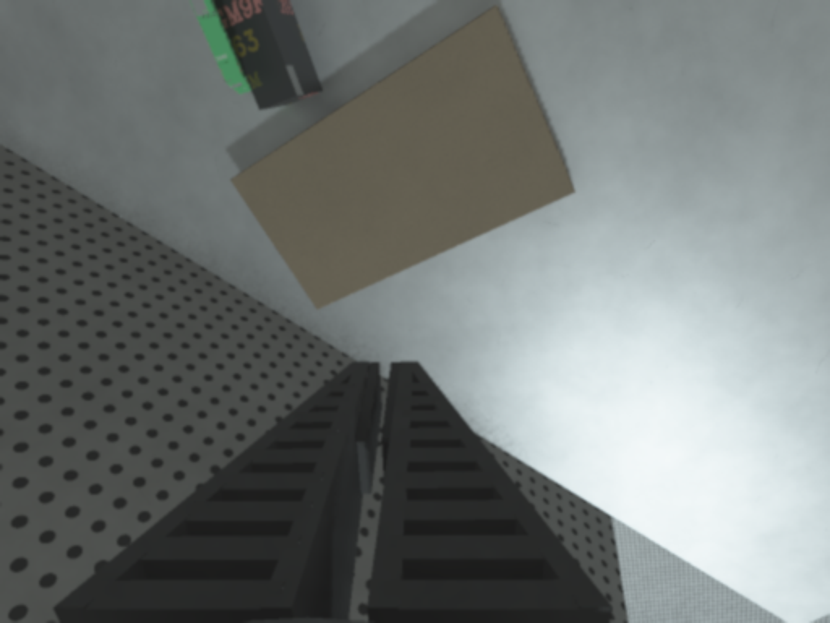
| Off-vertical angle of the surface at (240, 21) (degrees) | 90 |
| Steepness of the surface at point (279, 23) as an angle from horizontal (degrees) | 90 |
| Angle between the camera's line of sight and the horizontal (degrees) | 60 |
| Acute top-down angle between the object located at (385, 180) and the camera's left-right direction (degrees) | 30 |
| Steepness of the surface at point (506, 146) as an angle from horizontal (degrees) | 0 |
